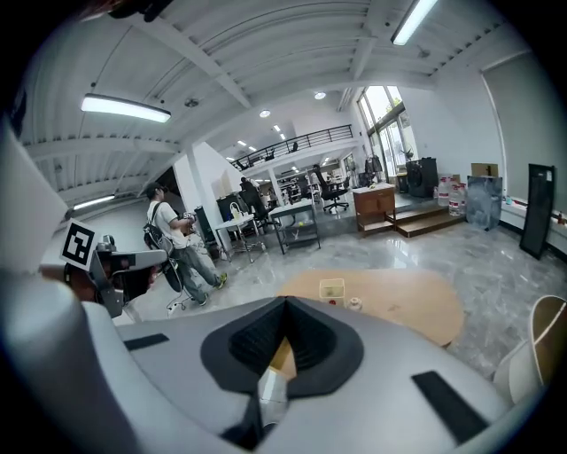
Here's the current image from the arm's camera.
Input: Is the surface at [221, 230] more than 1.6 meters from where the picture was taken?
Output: yes
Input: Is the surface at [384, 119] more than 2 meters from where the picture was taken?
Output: yes
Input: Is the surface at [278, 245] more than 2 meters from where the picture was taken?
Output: yes
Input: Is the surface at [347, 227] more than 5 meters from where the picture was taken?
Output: no
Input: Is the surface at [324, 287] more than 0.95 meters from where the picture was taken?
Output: no
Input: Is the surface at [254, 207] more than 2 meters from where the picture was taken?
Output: yes
